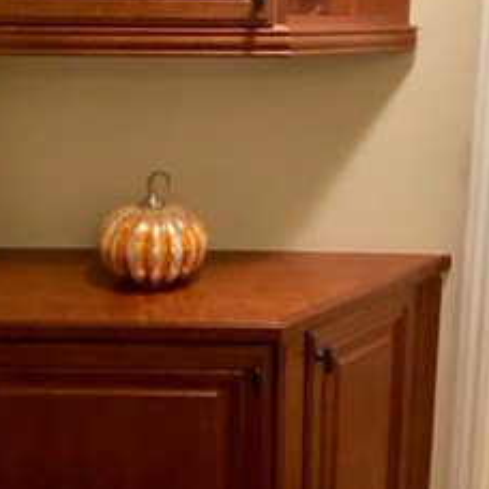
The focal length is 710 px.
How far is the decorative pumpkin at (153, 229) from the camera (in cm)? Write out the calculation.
Edge pixels: (118, 279), (188, 209)
Actual span ≈ 18.9 cm
Span in the image = √((188 - 118)² + (279 - 209)²) = 99 px
Depth = focal length · actual span / span in the image = 710 · 18.9 / 99 = 135.5 cm
